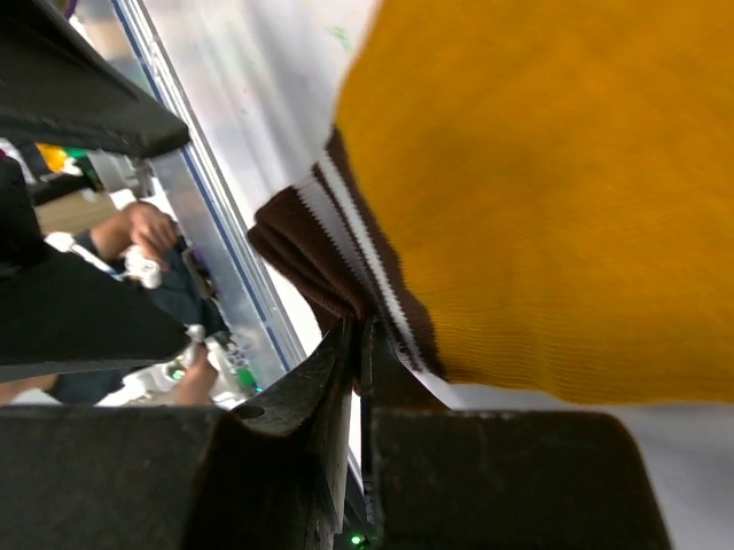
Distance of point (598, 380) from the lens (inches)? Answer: about 3.3 in
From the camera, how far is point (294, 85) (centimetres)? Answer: about 14.4 cm
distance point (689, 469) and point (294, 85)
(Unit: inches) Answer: about 5.5 in
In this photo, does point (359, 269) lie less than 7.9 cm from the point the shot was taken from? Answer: nope
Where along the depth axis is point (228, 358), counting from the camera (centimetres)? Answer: about 78.3 cm
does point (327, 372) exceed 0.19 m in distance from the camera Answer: nope
